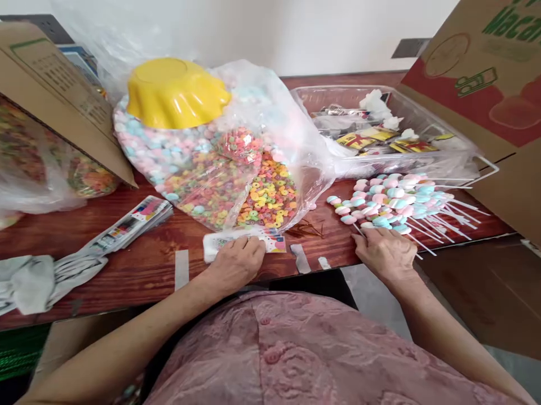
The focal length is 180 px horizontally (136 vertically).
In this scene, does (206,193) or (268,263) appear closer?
(268,263)

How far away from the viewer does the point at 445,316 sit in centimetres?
25.3

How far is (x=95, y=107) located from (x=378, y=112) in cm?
78.5

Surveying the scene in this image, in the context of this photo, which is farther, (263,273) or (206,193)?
(206,193)

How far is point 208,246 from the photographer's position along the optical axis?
1.176 feet

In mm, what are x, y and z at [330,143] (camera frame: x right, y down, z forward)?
(171, -223, 514)

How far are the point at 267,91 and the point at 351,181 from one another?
1.252 ft

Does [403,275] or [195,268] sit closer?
[403,275]

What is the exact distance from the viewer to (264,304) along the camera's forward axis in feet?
0.895

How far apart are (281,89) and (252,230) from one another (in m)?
0.484

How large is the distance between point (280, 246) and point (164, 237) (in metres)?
0.251

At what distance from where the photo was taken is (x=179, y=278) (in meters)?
0.326

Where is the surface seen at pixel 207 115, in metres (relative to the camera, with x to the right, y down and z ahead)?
(-0.146, -0.263, 0.408)

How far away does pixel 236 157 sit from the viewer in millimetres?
393

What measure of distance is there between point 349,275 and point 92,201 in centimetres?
109.9

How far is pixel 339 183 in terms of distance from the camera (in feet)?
1.582

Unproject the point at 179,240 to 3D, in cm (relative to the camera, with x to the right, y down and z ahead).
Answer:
(-19.4, 10.6, 37.1)

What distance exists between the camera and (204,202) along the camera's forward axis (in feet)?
1.314

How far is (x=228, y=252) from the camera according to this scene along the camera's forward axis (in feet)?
0.935

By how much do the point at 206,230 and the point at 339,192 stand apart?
0.349 m

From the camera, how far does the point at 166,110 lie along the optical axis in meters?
0.388
